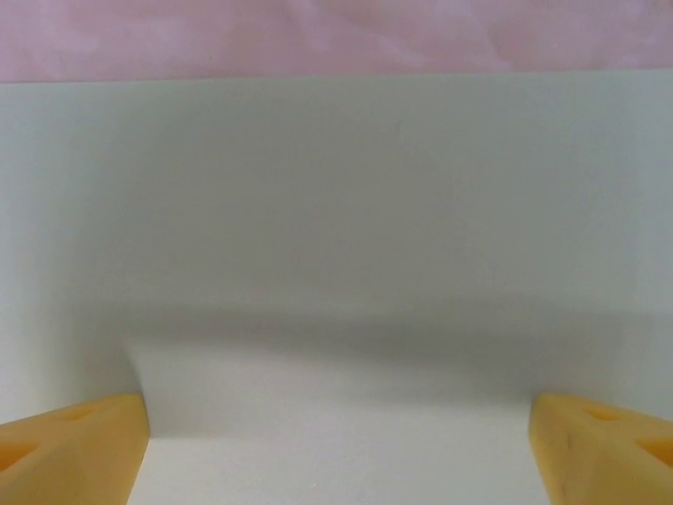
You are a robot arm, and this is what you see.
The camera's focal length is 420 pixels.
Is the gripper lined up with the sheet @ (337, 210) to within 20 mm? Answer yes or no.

No

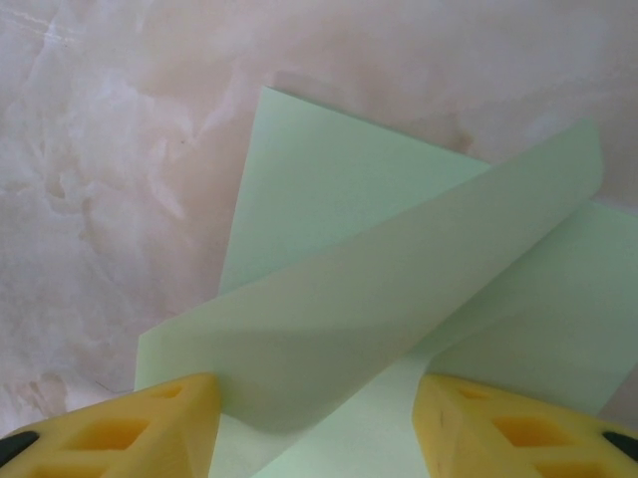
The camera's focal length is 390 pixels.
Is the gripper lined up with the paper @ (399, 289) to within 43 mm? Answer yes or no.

Yes

